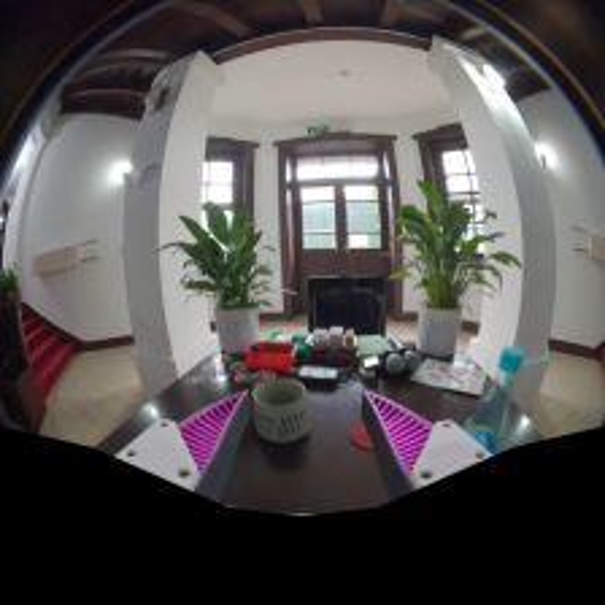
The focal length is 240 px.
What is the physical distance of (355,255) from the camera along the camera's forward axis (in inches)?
190.92

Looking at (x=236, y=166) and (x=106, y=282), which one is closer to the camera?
(x=106, y=282)

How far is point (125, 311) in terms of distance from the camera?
314.3 cm

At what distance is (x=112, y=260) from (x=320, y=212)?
4.241m

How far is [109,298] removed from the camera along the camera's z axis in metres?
2.867

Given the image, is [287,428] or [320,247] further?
[320,247]

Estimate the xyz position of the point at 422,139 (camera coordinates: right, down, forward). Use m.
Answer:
(2.378, -3.248, 3.399)

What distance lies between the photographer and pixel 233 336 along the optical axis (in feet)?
2.414

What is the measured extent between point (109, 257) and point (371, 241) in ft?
16.550

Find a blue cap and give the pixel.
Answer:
(511, 360)

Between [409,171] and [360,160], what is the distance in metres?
1.153

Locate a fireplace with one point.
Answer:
(349,303)

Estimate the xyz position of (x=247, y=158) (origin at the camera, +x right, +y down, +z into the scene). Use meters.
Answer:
(-1.233, -3.104, 4.330)

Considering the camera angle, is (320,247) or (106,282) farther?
(320,247)

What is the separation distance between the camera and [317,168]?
4.653m

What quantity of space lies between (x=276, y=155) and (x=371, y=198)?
2.241 meters

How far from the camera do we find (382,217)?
4494mm

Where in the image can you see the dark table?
(325, 465)

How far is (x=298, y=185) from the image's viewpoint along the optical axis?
4.785 meters

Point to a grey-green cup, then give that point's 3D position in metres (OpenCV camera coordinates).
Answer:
(282, 411), at (-0.033, 0.169, 0.332)

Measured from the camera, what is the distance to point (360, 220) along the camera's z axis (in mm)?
4707
